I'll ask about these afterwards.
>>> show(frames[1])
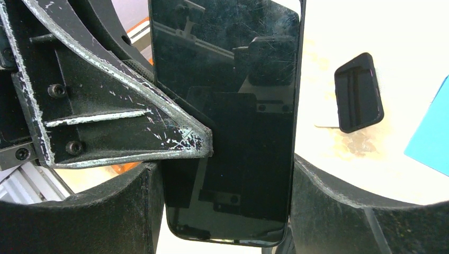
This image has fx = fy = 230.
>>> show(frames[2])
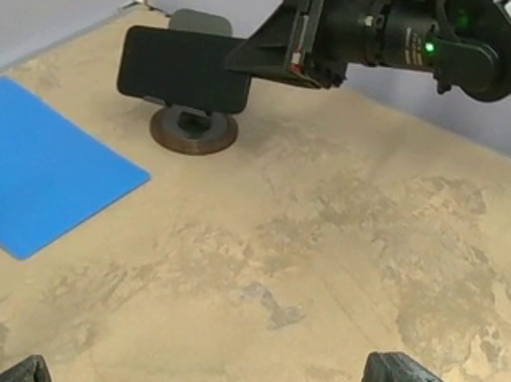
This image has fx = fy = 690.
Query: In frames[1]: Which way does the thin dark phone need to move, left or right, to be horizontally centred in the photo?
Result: left
